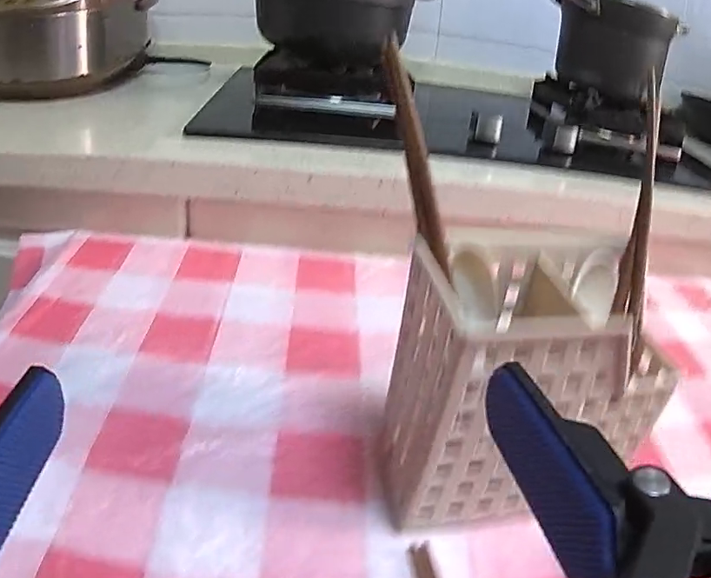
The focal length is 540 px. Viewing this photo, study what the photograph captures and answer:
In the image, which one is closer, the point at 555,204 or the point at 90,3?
the point at 555,204

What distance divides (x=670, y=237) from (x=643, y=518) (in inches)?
23.21

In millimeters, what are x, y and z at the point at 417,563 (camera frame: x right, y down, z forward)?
(38, 149, 264)

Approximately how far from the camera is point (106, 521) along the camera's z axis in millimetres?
253

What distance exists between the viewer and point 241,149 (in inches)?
20.46

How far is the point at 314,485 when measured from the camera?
30.4 cm

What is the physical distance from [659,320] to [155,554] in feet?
1.663

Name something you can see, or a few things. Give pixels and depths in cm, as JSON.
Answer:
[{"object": "pink checked tablecloth", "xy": [192, 435], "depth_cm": 32.3}, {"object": "white lattice caddy", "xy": [440, 406], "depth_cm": 22.9}]

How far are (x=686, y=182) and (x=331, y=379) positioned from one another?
568 millimetres

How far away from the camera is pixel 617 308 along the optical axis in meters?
0.289

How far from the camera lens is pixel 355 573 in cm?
25.6

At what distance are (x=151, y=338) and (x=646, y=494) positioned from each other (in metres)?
0.383

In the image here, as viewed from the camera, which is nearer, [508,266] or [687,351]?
[508,266]

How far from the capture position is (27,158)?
0.460 meters

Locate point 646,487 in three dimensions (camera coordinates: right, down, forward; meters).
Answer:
(0.049, 0.033, 0.075)

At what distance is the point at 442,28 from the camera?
97.1cm

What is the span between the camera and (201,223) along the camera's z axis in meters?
0.529

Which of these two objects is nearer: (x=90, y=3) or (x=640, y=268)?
(x=640, y=268)
